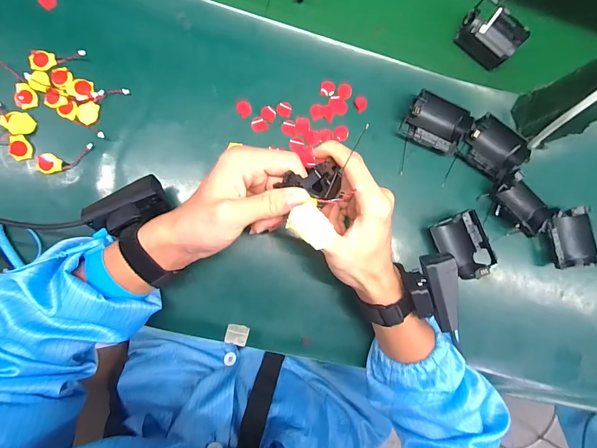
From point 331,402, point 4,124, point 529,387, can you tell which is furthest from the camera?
point 331,402

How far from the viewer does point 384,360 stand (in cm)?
37.0

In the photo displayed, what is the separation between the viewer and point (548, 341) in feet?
1.445

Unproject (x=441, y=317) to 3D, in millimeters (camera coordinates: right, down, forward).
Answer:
(134, 88, 332)

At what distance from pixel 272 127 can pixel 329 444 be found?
17.32 inches

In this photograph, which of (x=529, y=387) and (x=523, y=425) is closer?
(x=529, y=387)

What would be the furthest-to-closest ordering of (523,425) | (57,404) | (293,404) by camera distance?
(523,425), (293,404), (57,404)

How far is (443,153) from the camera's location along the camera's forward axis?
0.424m

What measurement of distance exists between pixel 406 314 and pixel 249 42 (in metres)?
0.332

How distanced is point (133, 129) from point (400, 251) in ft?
1.073

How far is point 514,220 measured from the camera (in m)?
0.416

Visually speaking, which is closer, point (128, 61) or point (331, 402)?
point (128, 61)

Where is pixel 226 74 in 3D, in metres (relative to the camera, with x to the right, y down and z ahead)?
(-0.079, -0.163, 0.388)

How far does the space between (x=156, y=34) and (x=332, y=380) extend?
1.753 feet

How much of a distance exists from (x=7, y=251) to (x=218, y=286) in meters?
0.201

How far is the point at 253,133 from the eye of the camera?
39.4cm

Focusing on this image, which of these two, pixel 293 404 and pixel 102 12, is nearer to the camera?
pixel 102 12

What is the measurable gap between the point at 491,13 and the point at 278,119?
279 millimetres

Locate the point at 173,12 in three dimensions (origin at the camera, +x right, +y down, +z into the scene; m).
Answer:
(-0.134, -0.227, 0.381)

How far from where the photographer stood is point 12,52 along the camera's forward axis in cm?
35.5

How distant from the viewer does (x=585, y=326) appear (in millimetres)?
450

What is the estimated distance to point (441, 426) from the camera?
1.141 feet

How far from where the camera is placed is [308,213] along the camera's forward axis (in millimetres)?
277
